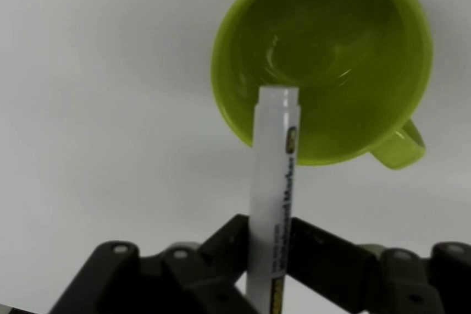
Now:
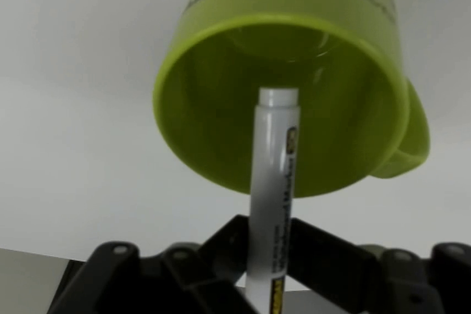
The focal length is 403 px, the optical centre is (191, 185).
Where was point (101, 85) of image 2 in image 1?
[121, 91]
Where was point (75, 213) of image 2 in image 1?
[42, 243]
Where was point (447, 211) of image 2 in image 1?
hidden
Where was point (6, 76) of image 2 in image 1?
[29, 69]
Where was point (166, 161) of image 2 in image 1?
[161, 185]
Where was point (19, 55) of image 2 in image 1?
[51, 50]
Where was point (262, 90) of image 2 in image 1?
moved
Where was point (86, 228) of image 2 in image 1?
[48, 264]
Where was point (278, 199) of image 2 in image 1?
moved
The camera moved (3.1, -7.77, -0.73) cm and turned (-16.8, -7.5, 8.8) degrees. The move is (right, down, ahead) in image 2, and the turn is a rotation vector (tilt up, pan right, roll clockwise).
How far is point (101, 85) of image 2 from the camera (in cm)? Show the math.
In image 1: (121, 91)
Lens distortion: small
Corrected for the turn = (121, 91) rotated by (16.8, 7.5, -8.8) degrees = (145, -34)
Parallax in y = -34 - 85 = -119 px
Pixels from centre = -34 - 185 = -219 px
Depth = (focal length * move down - pixels from centre * move ahead) / parallax = (403 * (-7.77) - (-219) * (-0.73)) / (-119) = (-3131.31 - 159.87) / (-119) = -3291.18 / (-119) = 27.7 cm
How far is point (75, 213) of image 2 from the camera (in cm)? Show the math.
In image 1: (42, 243)
Lens distortion: small
Corrected for the turn = (42, 243) rotated by (16.8, 7.5, -8.8) degrees = (101, 142)
Parallax in y = 142 - 213 = -71 px
Pixels from centre = 142 - 185 = -43 px
Depth = (focal length * move down - pixels from centre * move ahead) / parallax = (403 * (-7.77) - (-43) * (-0.73)) / (-71) = (-3131.31 - 31.39) / (-71) = -3162.7 / (-71) = 44.5 cm
